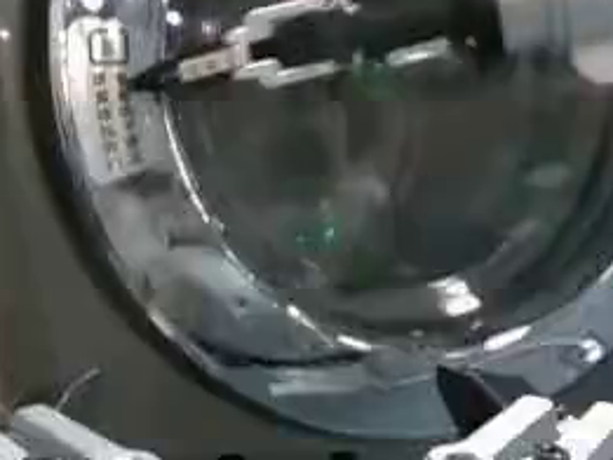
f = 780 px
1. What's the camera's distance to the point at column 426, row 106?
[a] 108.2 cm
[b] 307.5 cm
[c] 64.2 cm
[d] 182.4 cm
[c]
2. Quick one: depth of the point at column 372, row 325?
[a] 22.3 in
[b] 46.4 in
[a]
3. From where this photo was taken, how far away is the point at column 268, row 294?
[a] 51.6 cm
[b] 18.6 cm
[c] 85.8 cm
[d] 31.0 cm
[a]
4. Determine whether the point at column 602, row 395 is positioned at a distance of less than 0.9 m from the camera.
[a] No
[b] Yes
[b]
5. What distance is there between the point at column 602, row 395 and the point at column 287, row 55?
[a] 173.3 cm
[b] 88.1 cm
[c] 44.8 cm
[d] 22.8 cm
[c]
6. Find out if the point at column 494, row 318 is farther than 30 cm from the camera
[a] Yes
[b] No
[a]
